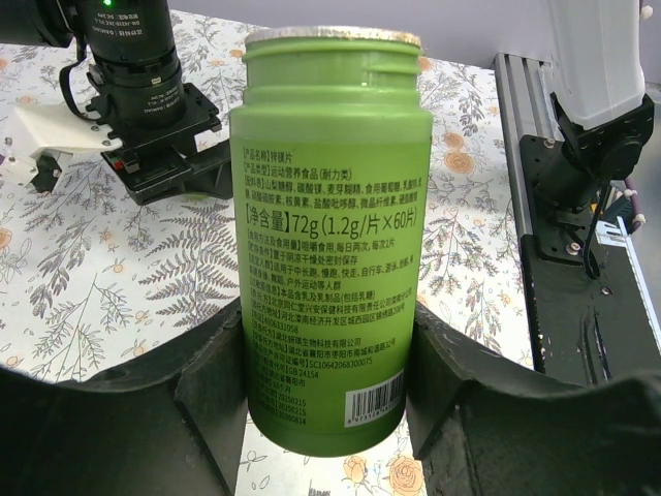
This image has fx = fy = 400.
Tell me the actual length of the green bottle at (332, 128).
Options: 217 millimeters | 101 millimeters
101 millimeters
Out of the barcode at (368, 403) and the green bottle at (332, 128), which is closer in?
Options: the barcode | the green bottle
the green bottle
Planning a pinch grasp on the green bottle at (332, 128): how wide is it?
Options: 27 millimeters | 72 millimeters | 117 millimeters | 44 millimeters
44 millimeters
